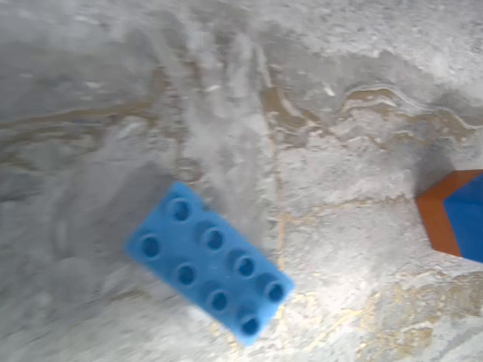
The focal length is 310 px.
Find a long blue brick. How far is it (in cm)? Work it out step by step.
Location: (189, 246)
Edges: (149, 213), (275, 313)
Size in pixels = sqrt((275 - 149)**2 + (313 - 213)**2) = 161 px
Real size ~ 6.0 cm
Depth = focal length * real size / size in pixels = 310 * 6.0 / 161 = 11.6 cm
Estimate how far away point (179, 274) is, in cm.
11.5
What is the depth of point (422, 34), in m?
0.158
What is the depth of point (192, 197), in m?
0.115
